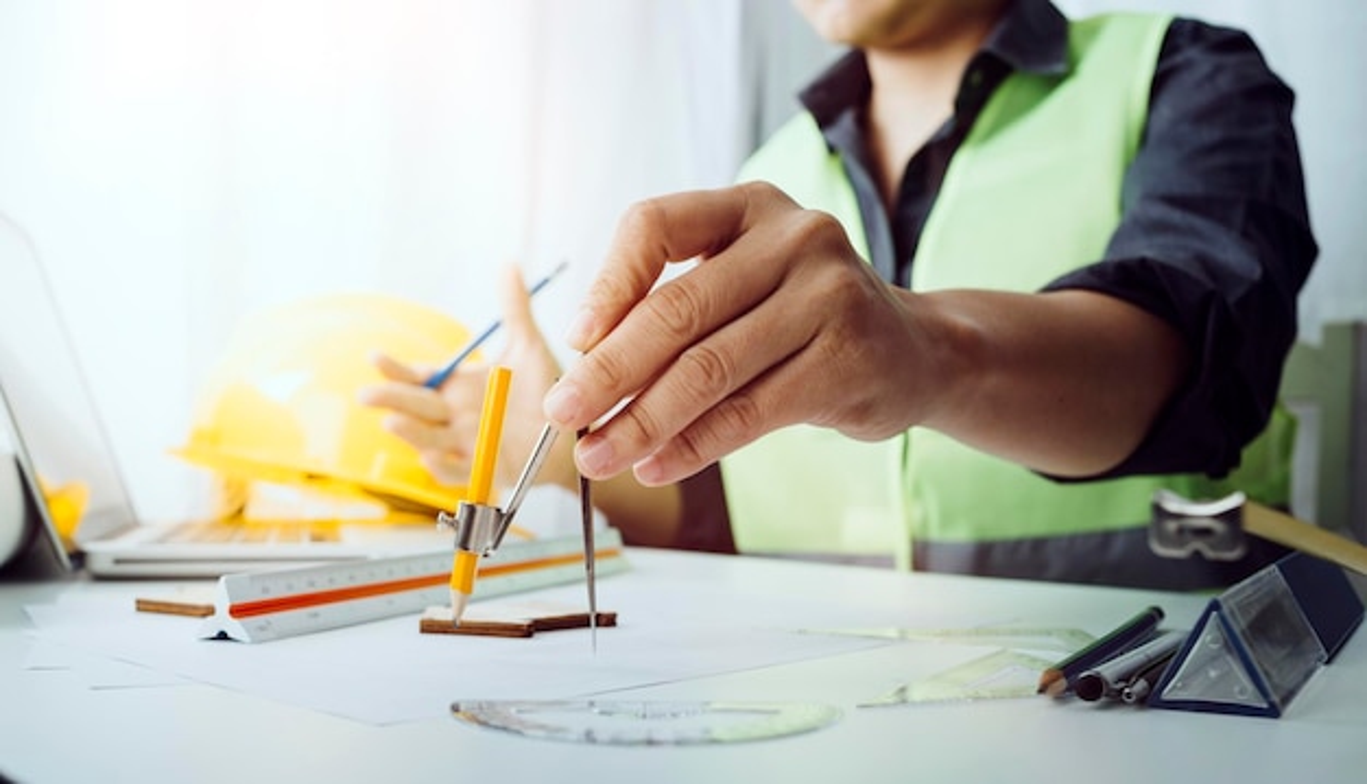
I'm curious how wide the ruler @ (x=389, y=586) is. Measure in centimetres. I'd put it at 3 centimetres.
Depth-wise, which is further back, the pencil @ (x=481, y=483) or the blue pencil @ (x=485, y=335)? That would be the blue pencil.
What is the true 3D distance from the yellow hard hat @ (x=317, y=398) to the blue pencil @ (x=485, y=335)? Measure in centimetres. Roughly 14 centimetres in a straight line.
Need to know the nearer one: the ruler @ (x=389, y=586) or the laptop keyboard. The closer one is the ruler.
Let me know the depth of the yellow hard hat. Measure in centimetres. The camera is 146 centimetres from the yellow hard hat.
